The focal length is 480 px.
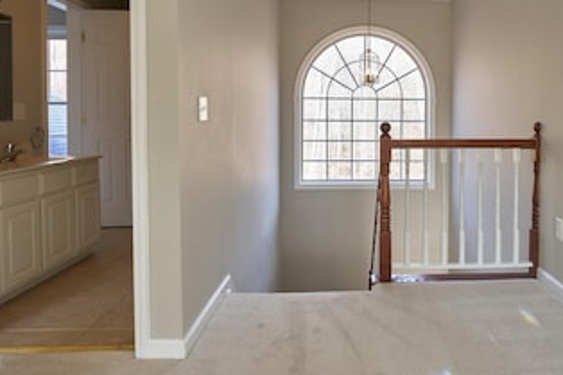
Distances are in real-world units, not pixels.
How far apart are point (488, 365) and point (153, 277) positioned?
1.53m

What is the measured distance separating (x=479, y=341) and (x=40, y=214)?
9.35 ft

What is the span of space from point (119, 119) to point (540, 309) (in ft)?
13.8

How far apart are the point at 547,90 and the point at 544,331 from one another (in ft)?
4.72

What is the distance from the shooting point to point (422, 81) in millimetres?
5881

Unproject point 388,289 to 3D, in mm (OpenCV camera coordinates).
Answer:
(693, 632, 3050)

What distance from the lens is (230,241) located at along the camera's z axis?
3.32 meters

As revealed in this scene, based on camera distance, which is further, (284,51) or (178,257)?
(284,51)

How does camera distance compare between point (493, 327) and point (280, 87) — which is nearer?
point (493, 327)

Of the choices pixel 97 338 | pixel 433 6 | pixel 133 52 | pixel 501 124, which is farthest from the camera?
pixel 433 6

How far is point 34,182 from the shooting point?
3459mm

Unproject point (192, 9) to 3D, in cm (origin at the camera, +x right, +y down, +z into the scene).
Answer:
(-41, -87, 235)

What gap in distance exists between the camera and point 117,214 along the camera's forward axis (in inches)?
208

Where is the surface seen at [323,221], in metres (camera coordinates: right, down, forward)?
(0.58, 0.41, 6.21)

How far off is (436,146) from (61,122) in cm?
589

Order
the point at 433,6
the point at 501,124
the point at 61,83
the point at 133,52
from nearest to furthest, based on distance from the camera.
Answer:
the point at 133,52 → the point at 501,124 → the point at 433,6 → the point at 61,83

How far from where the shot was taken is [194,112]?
245 cm

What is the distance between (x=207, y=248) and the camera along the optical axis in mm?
2760

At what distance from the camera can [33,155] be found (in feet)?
13.9

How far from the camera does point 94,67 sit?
5.06 m

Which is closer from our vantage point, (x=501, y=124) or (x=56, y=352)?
(x=56, y=352)

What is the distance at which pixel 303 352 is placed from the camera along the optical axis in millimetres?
2337

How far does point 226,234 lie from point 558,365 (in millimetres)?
2006
